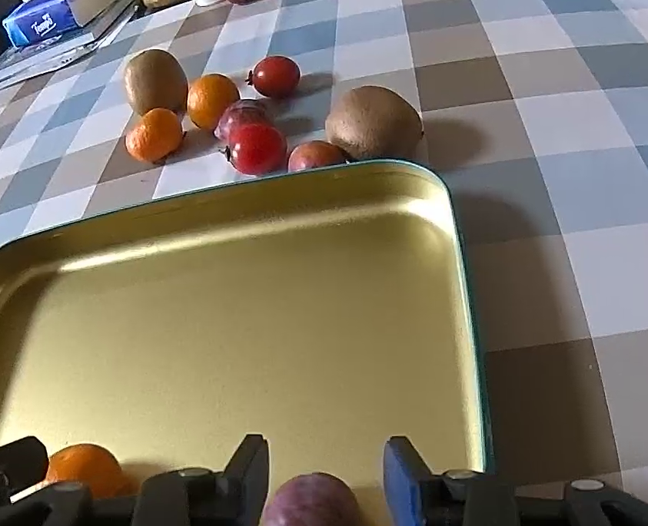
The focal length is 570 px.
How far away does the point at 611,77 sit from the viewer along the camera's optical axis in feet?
1.178

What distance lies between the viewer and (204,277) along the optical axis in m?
0.323

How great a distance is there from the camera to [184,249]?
1.121 ft

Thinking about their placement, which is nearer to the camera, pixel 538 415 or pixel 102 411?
pixel 538 415

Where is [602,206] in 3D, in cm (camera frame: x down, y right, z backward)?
(-3.3, 15.0, -28.4)

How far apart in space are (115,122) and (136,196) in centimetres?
14.1

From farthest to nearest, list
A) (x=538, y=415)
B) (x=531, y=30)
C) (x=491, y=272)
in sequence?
1. (x=531, y=30)
2. (x=491, y=272)
3. (x=538, y=415)

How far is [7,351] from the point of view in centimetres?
33.0

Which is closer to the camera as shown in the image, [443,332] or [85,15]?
[443,332]

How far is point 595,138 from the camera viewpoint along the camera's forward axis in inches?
12.62

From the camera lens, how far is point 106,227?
1.117ft

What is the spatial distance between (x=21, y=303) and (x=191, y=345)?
0.499 feet

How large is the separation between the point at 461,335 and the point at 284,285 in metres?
0.100

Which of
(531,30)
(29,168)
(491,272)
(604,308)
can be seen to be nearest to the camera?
(604,308)

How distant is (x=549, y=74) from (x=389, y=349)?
0.813 feet

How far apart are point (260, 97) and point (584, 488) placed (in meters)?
0.420

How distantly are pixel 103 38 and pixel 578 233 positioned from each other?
0.674 meters

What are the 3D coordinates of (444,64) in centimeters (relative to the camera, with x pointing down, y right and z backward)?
(-15.3, 9.2, -41.6)

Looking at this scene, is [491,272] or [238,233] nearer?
[491,272]

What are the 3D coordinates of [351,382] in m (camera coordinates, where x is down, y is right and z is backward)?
(0.054, 0.012, -0.254)

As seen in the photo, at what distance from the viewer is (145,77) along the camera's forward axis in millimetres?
442

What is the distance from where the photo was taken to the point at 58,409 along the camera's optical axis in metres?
0.288

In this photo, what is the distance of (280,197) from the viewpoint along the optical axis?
32.1 cm
